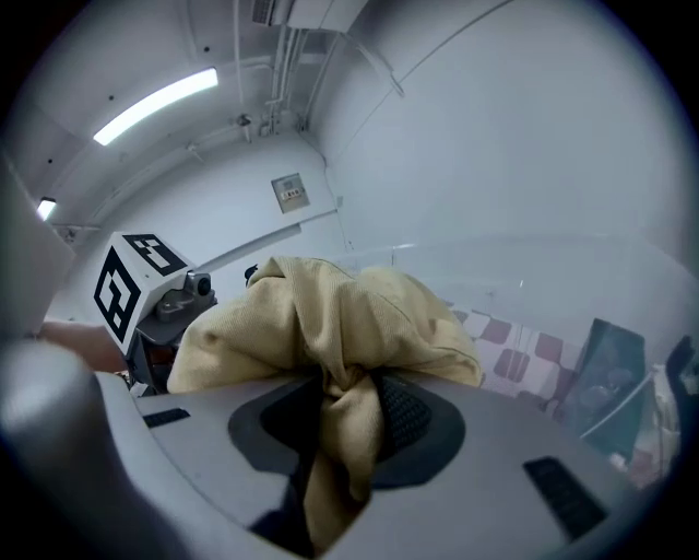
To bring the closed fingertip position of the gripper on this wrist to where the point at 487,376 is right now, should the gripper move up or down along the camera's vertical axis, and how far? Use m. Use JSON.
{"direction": "down", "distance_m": 0.137}

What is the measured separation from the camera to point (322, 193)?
2417 mm

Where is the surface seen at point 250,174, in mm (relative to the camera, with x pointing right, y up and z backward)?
(-1439, 1613, -1956)

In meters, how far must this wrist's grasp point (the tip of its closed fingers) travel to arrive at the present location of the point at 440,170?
1.406

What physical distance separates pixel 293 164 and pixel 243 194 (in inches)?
34.69

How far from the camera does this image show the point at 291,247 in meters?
2.459

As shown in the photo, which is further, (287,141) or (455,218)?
(287,141)

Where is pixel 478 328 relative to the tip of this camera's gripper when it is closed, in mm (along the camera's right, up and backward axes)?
(359, -67, -265)

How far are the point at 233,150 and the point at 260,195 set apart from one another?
876mm

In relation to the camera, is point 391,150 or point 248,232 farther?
point 248,232

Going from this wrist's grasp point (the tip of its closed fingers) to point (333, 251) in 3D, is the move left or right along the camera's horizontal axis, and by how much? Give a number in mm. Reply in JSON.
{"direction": "left", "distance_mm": 243}

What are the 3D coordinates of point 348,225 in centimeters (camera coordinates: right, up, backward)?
(0.5, 92.9, -254.5)

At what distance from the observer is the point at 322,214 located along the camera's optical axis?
2.519 metres

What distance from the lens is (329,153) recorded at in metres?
2.050

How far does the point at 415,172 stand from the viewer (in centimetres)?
115.8

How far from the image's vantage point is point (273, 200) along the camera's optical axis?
2.172 metres

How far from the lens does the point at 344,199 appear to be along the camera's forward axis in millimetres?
2278

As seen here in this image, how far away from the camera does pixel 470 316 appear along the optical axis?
42.6 cm

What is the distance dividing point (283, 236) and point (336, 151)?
1.449 metres

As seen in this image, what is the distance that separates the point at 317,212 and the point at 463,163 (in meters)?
2.091

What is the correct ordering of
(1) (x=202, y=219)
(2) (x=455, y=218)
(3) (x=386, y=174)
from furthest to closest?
(1) (x=202, y=219), (3) (x=386, y=174), (2) (x=455, y=218)

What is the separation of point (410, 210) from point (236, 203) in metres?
2.304

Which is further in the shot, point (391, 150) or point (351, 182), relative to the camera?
point (351, 182)

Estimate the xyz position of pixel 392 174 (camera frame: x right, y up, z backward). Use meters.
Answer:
(0.417, 1.040, -1.370)

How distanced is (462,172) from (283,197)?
228.0cm

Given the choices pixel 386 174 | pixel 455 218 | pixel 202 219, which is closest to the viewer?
pixel 455 218

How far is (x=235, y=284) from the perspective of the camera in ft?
7.358
